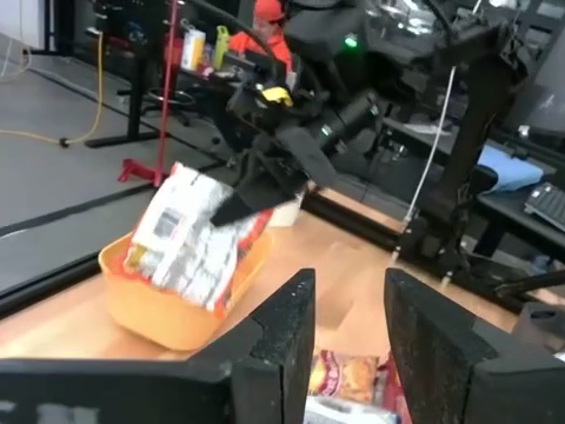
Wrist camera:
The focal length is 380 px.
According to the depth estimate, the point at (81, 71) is 4.1 m from the camera.
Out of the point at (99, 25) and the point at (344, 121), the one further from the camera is the point at (99, 25).
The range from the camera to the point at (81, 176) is 2.4 m.
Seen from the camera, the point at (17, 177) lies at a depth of 2.2 m.
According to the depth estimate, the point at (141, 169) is 2.5 m from the camera.
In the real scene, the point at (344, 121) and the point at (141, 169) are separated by 2.4 m, point to point.
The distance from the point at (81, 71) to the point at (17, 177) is 2.4 m.
